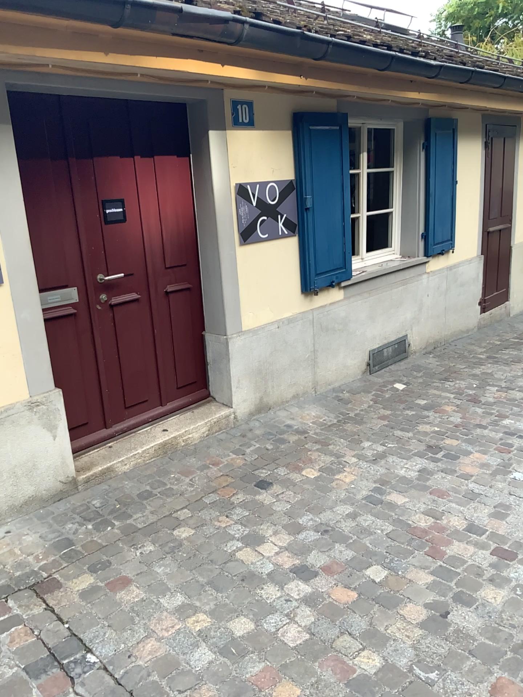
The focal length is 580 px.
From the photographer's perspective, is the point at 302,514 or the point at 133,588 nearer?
the point at 133,588

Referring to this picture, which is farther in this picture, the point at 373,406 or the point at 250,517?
the point at 373,406

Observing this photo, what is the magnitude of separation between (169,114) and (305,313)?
1.70 metres

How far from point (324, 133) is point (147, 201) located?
152 centimetres

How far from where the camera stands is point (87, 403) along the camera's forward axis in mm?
3365

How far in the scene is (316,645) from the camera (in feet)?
6.59

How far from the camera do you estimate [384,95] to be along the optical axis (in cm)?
432

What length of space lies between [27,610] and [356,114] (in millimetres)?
4237

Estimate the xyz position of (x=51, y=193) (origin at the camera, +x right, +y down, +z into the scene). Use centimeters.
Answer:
(-106, -75, 295)

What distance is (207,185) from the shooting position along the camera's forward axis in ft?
12.1

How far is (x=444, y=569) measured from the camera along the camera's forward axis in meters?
2.41

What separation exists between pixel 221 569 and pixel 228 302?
1810 millimetres

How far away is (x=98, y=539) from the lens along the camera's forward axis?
2.65m

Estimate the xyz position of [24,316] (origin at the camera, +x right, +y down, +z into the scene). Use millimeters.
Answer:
(-1113, -118, 2746)

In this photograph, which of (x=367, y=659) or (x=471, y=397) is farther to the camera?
(x=471, y=397)

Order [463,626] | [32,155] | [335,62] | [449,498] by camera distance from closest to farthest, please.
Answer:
[463,626] < [32,155] < [449,498] < [335,62]

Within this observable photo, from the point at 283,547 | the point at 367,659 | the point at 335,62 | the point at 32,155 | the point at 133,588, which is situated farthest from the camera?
the point at 335,62

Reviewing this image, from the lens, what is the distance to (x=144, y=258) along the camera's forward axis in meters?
3.50

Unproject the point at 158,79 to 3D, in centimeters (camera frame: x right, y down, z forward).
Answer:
(-53, -136, 303)

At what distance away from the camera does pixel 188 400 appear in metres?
3.93

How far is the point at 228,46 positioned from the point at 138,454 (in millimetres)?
2261

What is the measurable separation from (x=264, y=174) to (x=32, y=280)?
5.81 ft

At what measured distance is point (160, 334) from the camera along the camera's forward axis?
3.69m
